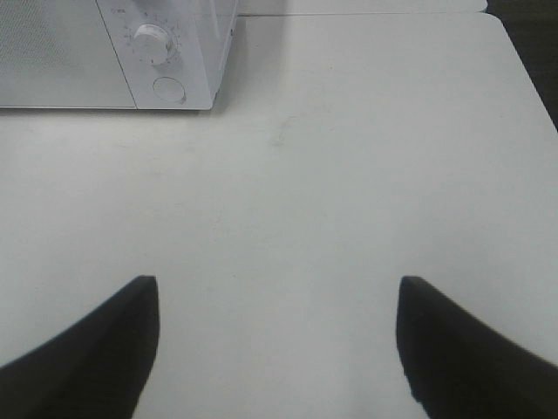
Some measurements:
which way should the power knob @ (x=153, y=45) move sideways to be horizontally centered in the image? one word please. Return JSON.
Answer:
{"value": "right"}
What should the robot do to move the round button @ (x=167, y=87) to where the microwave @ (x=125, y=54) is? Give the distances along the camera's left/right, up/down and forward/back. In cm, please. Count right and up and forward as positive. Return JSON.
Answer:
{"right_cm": -3.8, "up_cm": 2.8, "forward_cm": -3.1}
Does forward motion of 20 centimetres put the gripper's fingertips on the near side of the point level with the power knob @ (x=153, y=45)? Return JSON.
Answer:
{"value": true}
